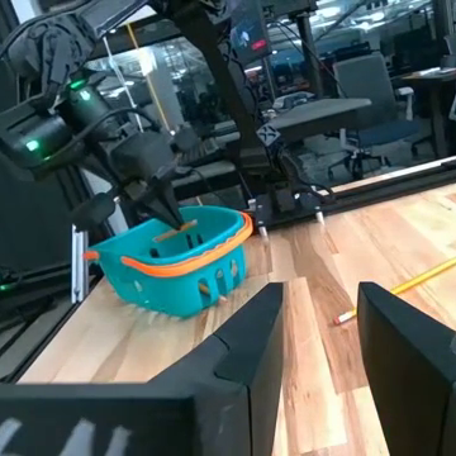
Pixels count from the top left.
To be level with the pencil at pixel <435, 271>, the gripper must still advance 337 millimeters.
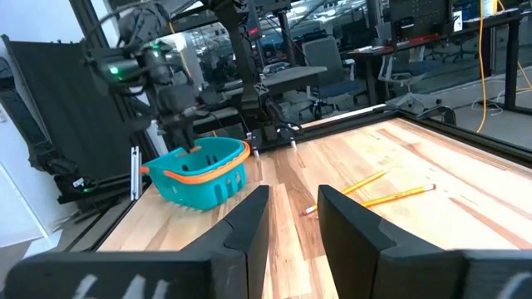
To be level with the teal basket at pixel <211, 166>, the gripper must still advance 333 millimeters.
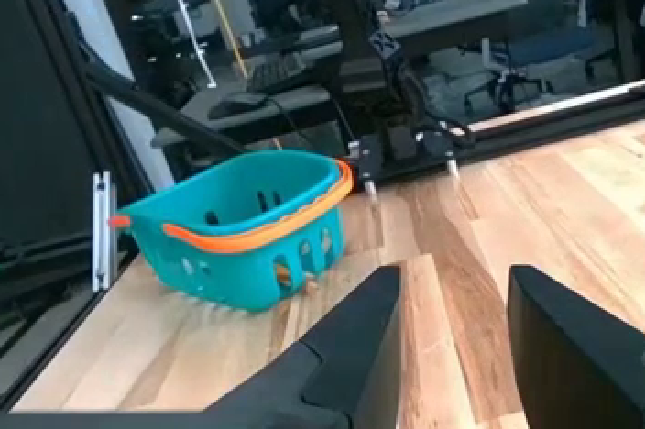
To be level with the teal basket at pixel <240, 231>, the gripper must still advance 325 millimeters.
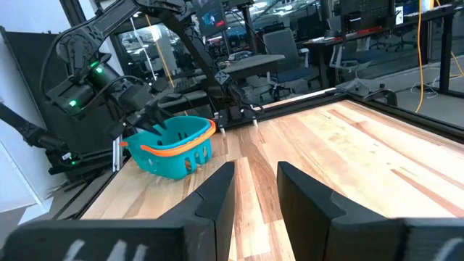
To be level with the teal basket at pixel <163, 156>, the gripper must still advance 338 millimeters.
